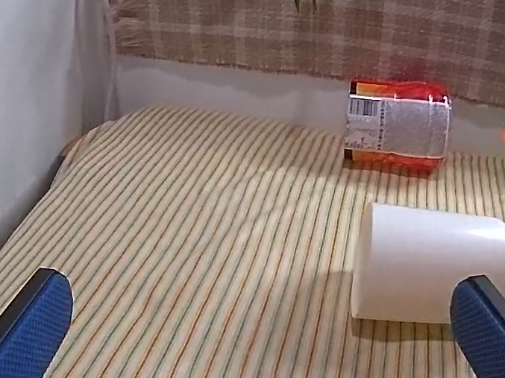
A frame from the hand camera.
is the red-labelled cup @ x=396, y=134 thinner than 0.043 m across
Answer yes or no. No.
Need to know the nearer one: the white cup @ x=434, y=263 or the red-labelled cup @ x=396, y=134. The white cup.
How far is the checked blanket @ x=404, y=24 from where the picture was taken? 0.422 m.
